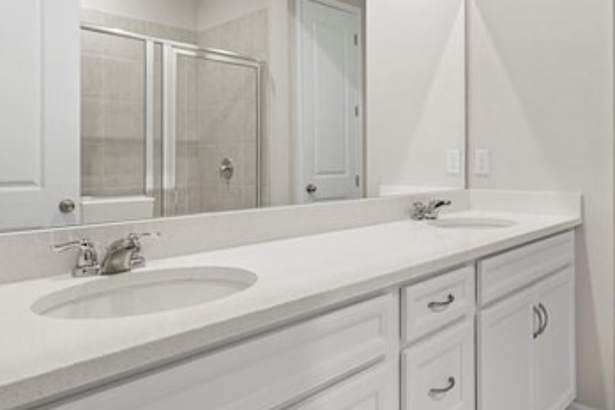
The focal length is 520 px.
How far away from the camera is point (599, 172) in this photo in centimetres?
194

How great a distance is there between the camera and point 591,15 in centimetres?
191

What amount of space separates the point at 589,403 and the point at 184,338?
6.30ft

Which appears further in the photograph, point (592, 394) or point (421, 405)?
point (592, 394)

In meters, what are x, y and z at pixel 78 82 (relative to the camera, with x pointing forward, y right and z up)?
(1.21, -0.51, 0.28)

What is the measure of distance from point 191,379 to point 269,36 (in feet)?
3.53

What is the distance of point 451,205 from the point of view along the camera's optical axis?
88.4 inches

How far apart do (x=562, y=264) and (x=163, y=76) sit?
1.52m

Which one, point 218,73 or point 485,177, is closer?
point 218,73

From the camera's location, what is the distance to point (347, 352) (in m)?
1.03

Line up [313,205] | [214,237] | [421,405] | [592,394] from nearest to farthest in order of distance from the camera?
[421,405], [214,237], [313,205], [592,394]

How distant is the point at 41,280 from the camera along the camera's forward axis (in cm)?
114

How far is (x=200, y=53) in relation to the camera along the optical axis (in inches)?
55.8

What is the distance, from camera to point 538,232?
167cm

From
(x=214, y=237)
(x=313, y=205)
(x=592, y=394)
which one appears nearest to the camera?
(x=214, y=237)

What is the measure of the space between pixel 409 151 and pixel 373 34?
494 mm

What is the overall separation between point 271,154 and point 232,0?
1.48 ft

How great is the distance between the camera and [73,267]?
46.6 inches

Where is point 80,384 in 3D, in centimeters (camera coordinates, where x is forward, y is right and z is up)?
(68, -27, -22)

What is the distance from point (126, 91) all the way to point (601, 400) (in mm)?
2033

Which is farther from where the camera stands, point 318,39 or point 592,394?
point 592,394

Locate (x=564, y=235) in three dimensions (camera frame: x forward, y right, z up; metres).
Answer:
(1.90, 0.97, -0.12)

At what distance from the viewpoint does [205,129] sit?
1429 millimetres
